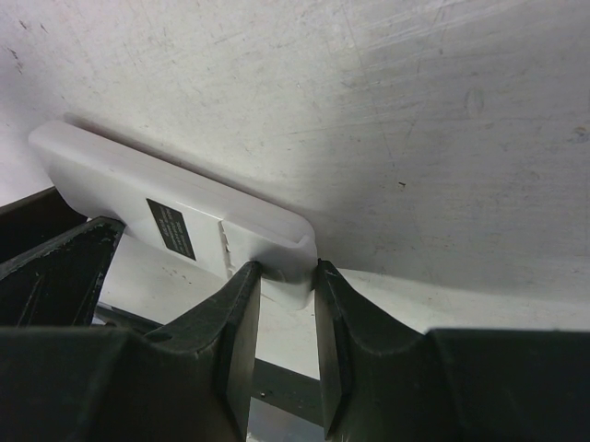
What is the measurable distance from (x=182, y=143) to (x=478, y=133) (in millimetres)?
103

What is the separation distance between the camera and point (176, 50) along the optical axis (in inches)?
4.22

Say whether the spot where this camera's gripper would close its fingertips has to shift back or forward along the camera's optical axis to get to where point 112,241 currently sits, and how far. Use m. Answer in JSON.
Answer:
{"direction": "forward", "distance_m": 0.022}

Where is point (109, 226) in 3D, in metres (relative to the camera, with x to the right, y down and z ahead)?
(-0.086, 0.003, 0.169)

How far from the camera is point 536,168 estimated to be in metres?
0.083

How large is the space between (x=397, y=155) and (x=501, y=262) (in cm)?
4.7

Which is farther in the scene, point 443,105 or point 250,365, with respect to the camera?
point 250,365

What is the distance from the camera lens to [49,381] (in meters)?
0.030

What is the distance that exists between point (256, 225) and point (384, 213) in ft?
0.148

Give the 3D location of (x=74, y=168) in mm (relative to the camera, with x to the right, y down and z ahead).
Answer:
(-95, -22, 156)

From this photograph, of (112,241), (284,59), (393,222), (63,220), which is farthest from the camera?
(63,220)

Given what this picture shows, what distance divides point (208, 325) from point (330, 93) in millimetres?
64

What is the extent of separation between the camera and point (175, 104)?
12.5 cm

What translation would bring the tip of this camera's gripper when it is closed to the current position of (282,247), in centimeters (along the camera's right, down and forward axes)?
(-0.1, -0.9, -2.2)

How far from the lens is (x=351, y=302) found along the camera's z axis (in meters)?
0.094

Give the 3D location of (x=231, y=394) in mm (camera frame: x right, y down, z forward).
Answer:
(-13, 37, 76)

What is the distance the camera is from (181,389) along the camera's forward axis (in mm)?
52

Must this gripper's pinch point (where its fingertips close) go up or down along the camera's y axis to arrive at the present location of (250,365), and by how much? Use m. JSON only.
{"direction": "down", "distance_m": 0.026}

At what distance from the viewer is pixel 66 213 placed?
0.653 feet

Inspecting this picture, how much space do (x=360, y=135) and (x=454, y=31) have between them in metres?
0.034

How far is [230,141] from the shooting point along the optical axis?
0.126 meters

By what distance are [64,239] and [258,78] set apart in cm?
11.6

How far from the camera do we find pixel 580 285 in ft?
0.330

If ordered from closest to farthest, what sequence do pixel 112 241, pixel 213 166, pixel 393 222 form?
pixel 393 222
pixel 213 166
pixel 112 241

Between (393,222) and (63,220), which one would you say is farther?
(63,220)

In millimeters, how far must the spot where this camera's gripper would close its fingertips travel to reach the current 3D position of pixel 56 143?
110

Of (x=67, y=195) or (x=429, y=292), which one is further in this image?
(x=67, y=195)
